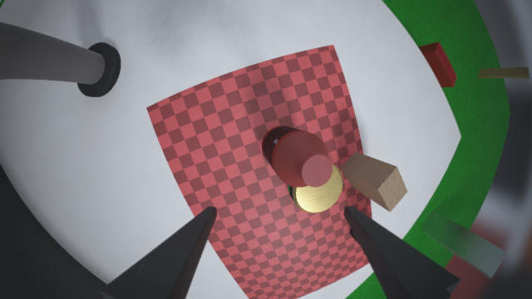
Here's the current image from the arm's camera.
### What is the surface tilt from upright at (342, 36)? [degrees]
90

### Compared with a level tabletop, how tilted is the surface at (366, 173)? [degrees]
90

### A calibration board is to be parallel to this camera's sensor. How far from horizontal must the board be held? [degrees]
14

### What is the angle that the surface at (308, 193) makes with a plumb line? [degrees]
90

